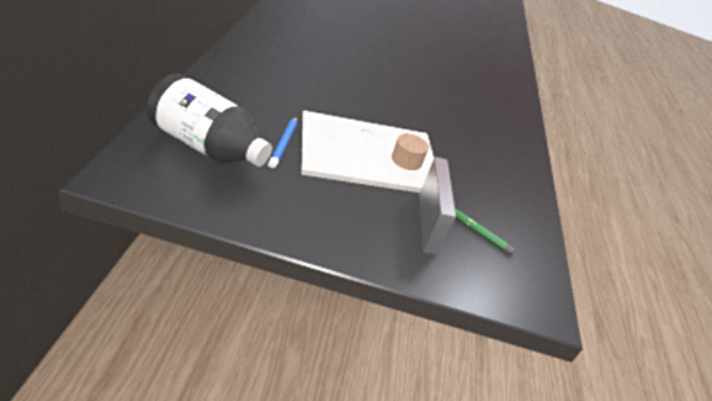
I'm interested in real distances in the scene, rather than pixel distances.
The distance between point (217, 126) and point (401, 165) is 9.7 inches.
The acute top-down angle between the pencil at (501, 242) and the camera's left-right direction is 39°.
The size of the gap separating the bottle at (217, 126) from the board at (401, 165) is 1.8 inches.
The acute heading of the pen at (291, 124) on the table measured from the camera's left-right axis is 81°.
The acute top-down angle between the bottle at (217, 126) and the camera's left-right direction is 31°.
